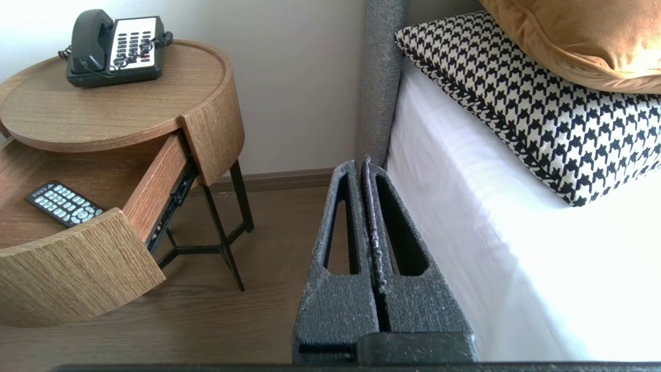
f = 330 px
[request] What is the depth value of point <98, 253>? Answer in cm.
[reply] 37.6 centimeters
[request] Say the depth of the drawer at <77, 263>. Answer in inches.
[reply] 14.3 inches
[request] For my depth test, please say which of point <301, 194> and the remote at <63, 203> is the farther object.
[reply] point <301, 194>
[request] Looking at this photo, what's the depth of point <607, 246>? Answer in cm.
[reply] 34.7 centimeters
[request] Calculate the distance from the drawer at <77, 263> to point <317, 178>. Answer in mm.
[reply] 939 millimeters
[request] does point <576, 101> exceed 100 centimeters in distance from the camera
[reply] no
